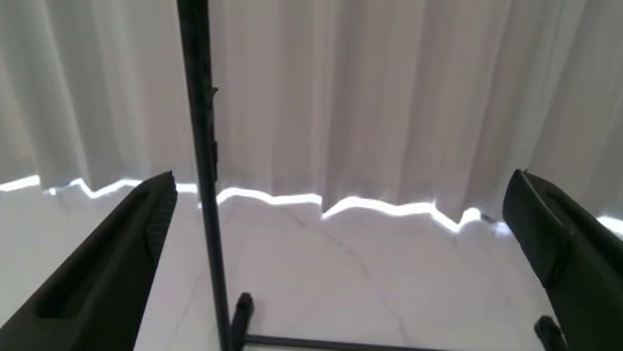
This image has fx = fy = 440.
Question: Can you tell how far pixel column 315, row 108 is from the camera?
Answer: Roughly 1.27 meters.

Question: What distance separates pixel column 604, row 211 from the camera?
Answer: Roughly 1.34 meters.

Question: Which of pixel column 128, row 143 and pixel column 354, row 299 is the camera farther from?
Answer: Pixel column 128, row 143.

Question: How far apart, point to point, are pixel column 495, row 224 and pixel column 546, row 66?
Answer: Roughly 0.48 meters.

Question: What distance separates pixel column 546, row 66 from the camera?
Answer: Roughly 1.14 meters.

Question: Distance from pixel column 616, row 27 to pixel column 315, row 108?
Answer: Roughly 0.79 meters.

